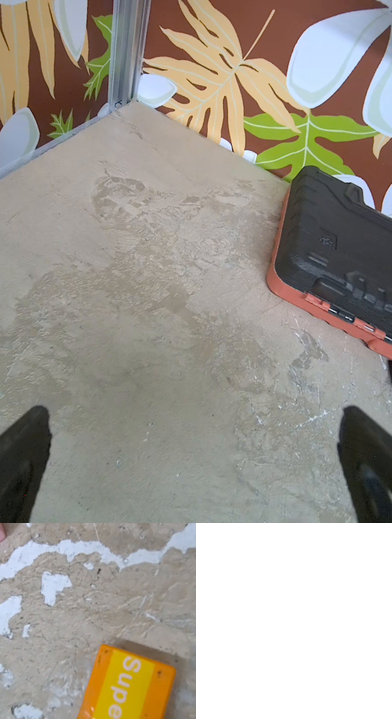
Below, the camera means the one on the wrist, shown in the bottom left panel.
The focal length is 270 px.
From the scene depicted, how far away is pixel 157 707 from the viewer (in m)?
0.09

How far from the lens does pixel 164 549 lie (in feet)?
0.40

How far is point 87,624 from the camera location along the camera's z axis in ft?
0.40

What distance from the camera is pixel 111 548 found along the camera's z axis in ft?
0.42

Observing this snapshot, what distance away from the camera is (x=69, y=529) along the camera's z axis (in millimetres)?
138

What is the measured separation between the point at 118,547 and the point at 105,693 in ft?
0.21

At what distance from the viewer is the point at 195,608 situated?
113 millimetres

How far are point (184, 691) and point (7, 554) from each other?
0.11 meters

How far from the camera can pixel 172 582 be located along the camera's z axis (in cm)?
11.8

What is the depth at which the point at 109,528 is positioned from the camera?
0.13m

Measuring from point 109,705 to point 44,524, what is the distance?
94 mm

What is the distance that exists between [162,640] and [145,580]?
2.6 cm

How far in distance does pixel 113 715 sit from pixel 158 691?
1.7cm

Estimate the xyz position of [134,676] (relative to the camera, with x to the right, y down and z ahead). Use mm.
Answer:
(12, 18, 97)

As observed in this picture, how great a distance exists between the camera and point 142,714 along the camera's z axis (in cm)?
9.3

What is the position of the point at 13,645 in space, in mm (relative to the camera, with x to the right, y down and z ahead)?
(-40, 11, 127)

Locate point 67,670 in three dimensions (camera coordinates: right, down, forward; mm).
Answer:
(-13, 20, 117)

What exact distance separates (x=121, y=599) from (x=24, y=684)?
5.5 centimetres
